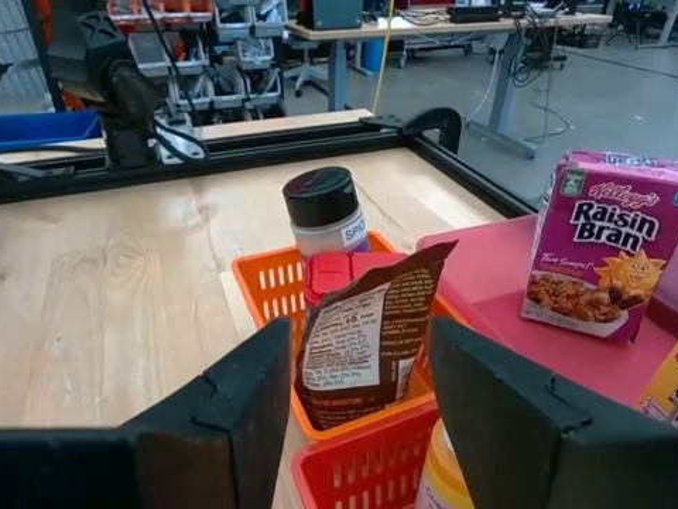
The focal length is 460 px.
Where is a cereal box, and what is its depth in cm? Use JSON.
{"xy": [620, 197], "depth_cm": 27.2}
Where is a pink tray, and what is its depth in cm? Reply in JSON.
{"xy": [483, 280], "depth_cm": 35.6}
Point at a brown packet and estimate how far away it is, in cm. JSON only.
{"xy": [366, 325], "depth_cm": 21.8}
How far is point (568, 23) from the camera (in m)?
2.417
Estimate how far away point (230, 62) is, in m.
2.095
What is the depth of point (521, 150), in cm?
282.7
